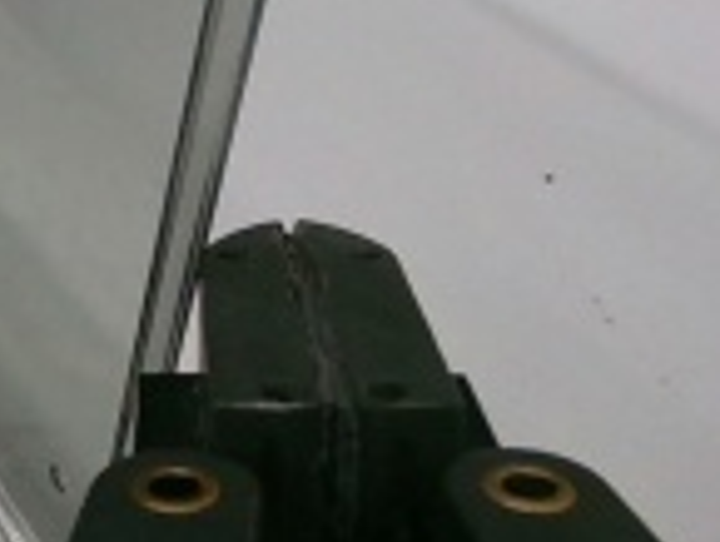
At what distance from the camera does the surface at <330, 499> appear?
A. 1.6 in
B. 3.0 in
B. 3.0 in
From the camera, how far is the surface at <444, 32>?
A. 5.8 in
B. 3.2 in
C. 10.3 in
C. 10.3 in
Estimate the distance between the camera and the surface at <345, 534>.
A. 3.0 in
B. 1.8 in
A. 3.0 in
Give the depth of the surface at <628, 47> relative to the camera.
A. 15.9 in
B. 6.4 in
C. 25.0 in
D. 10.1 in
D. 10.1 in
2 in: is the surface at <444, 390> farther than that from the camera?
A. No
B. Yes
B. Yes
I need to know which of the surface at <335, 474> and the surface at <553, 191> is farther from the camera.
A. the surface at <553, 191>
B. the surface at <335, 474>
A. the surface at <553, 191>
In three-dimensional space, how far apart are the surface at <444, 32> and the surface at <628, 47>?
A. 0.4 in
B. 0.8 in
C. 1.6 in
C. 1.6 in
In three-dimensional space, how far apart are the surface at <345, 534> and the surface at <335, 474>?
0.2 in
